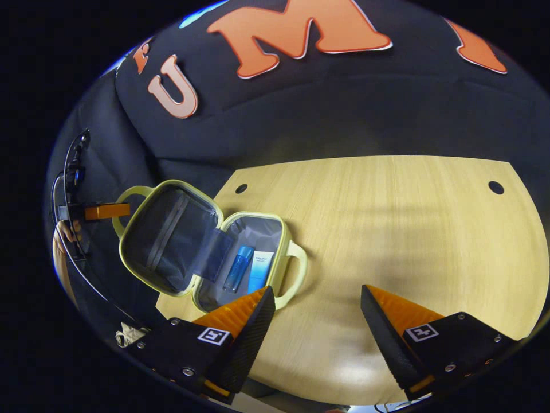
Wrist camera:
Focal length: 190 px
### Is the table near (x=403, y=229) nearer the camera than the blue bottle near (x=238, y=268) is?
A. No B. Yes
B

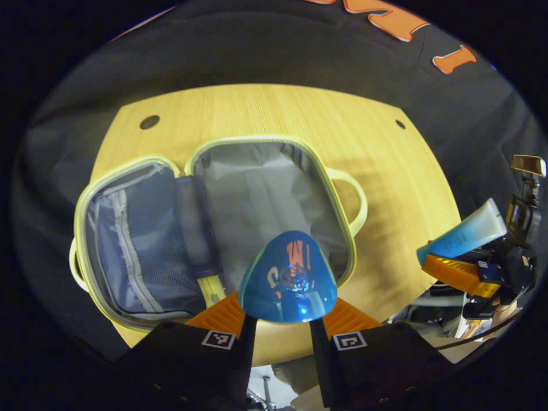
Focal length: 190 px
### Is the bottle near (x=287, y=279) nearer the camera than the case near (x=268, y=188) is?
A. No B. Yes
B

